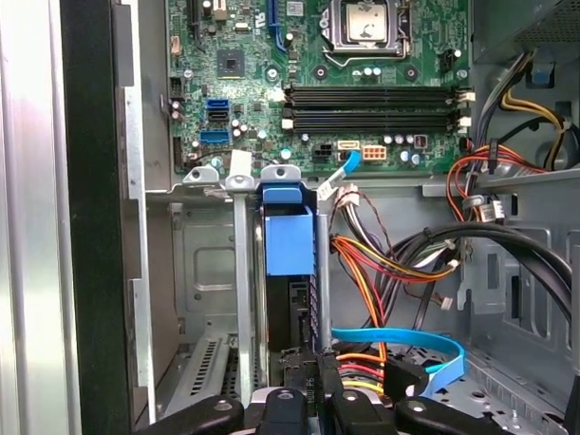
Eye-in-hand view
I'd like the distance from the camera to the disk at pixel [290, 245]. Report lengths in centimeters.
Somewhere near 16.6 cm.
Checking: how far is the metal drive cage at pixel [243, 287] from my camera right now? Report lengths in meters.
0.168 m, roughly.
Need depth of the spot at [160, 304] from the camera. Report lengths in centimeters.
That's 26.1 cm.
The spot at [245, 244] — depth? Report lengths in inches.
6.6 in from the camera.
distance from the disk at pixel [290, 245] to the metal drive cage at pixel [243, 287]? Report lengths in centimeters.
Around 2.8 cm, point to point.
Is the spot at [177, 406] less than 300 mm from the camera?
Yes
